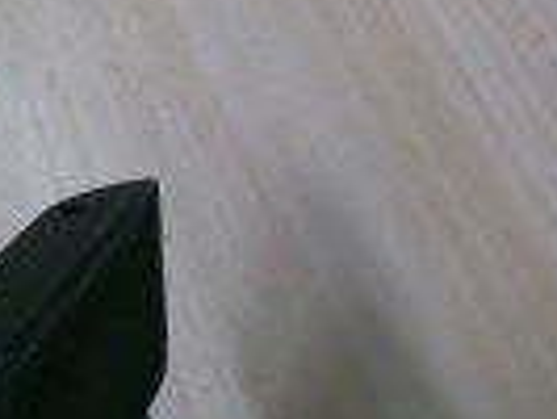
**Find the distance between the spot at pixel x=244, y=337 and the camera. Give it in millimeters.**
127 mm.

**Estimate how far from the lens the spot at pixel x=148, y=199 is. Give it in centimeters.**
9.2 cm.

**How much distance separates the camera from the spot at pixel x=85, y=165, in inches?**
5.4 in.

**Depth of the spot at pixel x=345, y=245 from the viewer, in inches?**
5.0 in.

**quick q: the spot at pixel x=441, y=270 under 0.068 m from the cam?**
No.

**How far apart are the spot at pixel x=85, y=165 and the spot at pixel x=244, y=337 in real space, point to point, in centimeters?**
3.5 cm.

